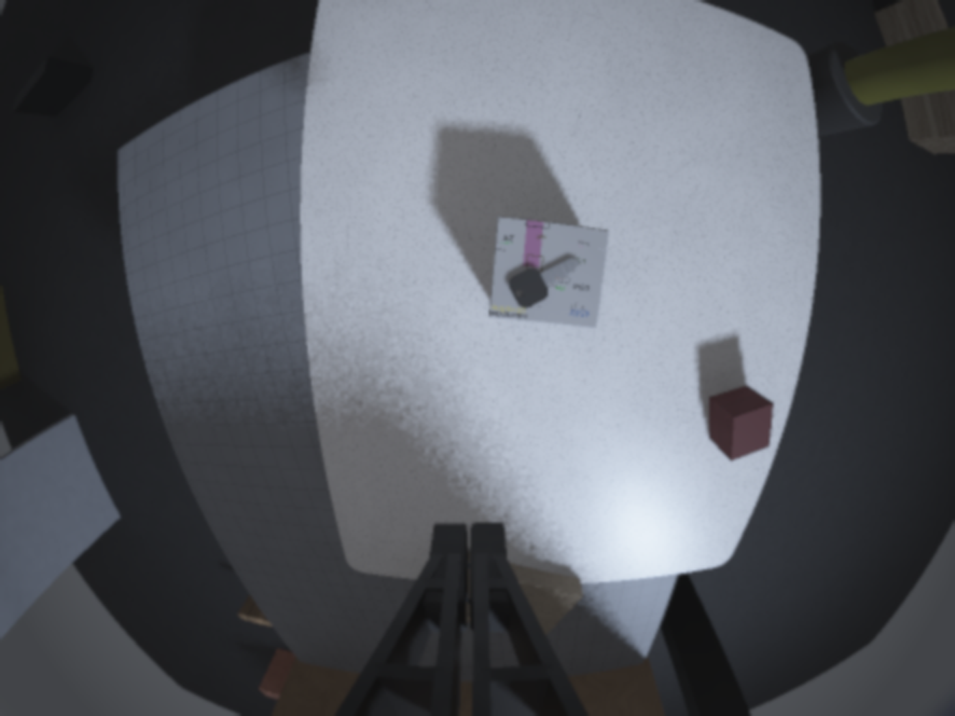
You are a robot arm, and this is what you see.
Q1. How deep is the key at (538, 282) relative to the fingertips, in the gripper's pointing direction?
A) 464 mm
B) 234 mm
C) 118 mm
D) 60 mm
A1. C

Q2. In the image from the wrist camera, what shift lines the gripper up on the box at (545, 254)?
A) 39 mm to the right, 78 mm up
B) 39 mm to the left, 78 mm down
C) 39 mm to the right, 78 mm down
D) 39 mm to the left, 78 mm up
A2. A

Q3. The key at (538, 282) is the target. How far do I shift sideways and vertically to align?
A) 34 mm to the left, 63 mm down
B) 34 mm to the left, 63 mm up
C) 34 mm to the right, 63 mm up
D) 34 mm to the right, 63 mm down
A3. C

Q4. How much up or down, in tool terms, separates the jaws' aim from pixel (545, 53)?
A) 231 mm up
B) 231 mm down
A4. A

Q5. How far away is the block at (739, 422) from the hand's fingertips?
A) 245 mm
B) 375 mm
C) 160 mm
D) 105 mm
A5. A

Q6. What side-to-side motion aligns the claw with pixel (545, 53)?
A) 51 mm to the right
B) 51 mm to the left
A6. A

